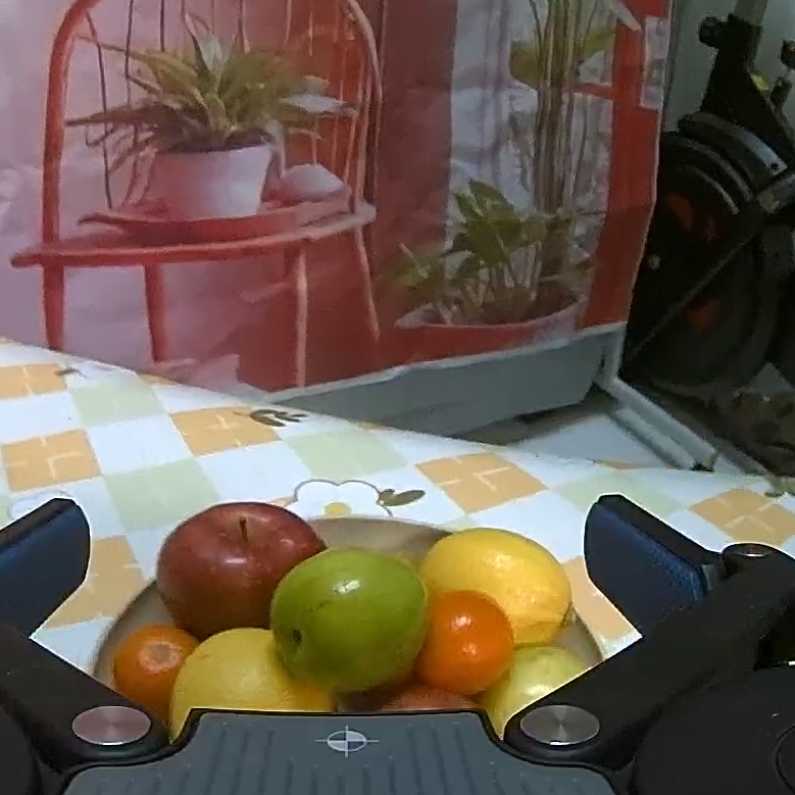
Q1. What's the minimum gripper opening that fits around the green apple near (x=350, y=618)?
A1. Something like 5 cm.

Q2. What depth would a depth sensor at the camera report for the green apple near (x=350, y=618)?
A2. That's 21 cm.

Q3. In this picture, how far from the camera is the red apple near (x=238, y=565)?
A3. Approximately 27 cm.

